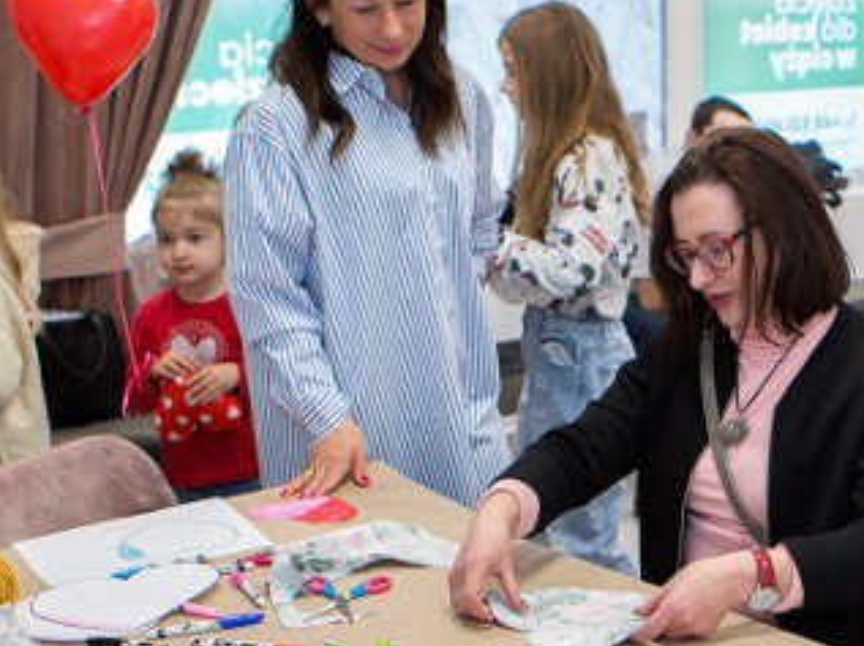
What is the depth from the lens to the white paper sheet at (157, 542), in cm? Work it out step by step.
Opposite edges: (20, 557), (256, 526)
True size across the line of sight ≈ 30.9 cm
Apparent size = √((256 − 20)² + (557 − 526)²) = 238 px
Focal length ≈ 1750 px
Distance from the camera = focal length × true size / apparent size = 1750 × 30.9 / 238 = 227.2 cm
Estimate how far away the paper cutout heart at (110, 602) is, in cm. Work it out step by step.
Opposite edges: (27, 620), (216, 584)
True size across the line of sight ≈ 22.3 cm
Apparent size = √((216 − 27)² + (620 − 584)²) = 192 px
Distance from the camera = focal length × true size / apparent size = 1750 × 22.3 / 192 = 203.3 cm
